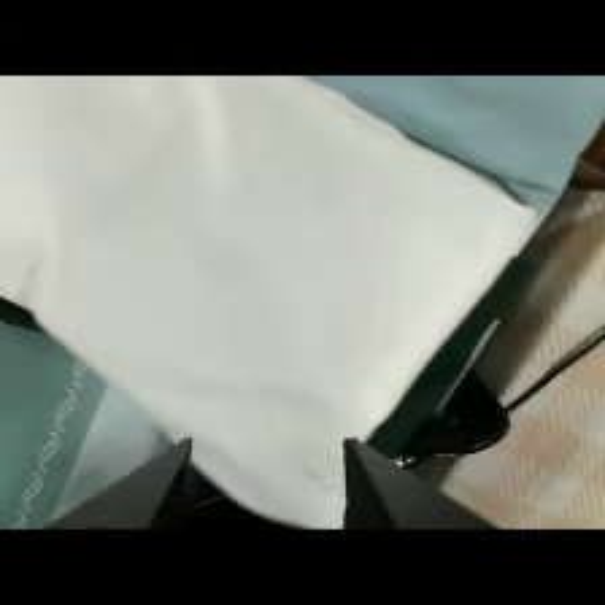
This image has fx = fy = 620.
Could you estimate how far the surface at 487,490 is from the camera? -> roughly 49.0 cm
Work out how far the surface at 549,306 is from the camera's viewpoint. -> roughly 44.2 cm
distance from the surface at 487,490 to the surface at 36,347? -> roughly 35.6 cm
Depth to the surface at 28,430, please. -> roughly 43.2 cm
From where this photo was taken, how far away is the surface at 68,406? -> roughly 43.1 cm
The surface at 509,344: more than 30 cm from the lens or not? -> yes
